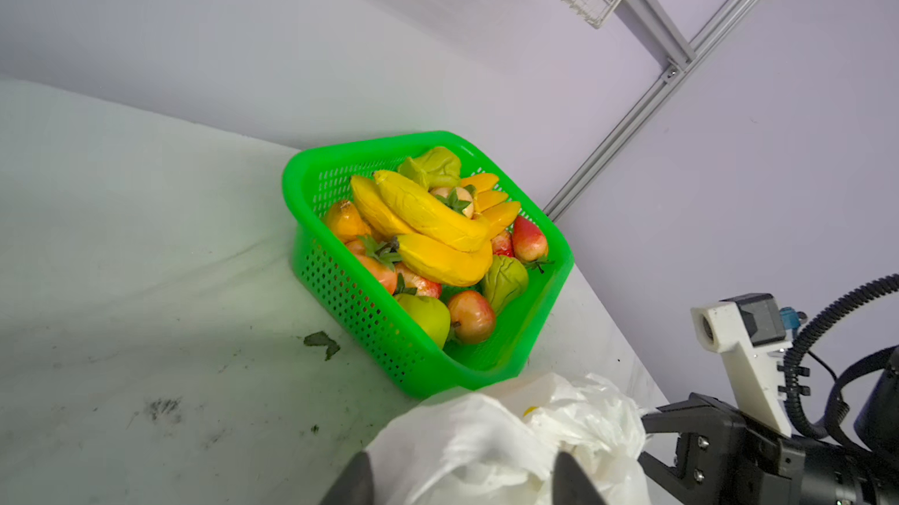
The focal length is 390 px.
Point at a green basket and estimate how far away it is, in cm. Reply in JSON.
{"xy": [424, 368], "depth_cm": 32.4}
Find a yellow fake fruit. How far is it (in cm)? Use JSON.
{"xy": [463, 233], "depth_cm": 41.9}
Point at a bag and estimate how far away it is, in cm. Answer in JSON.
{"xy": [463, 457], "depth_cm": 10.1}
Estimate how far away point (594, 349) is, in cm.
64.2
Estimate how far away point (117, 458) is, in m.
0.23
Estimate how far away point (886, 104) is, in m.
0.56
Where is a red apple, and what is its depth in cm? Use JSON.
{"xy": [471, 310], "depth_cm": 42.7}
